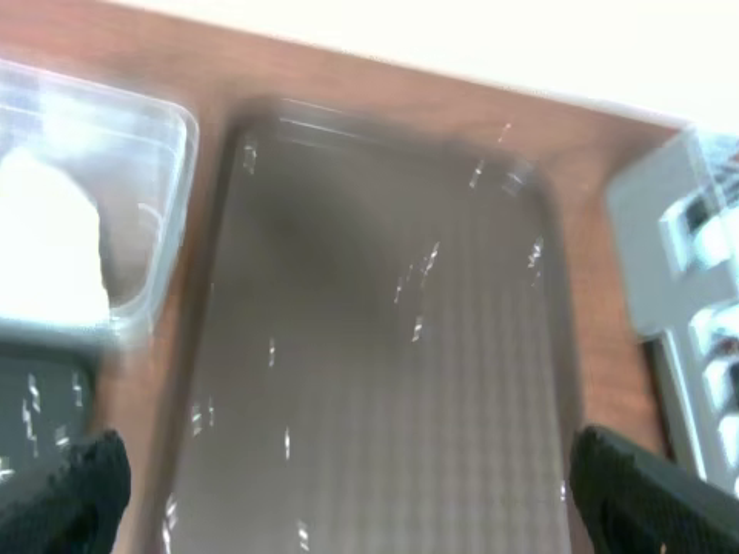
Of the spot at (379, 287) and the spot at (727, 91), the one with the larger depth is the spot at (727, 91).
The depth of the spot at (408, 139) is 45.2 centimetres.
The distance from the camera to the spot at (10, 242) is 29.0 centimetres.
